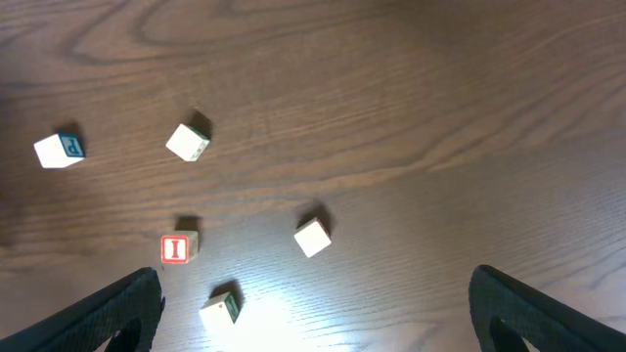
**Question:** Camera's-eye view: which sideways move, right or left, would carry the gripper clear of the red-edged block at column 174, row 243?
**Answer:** right

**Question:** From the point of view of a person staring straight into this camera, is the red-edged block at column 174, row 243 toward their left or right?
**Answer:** right

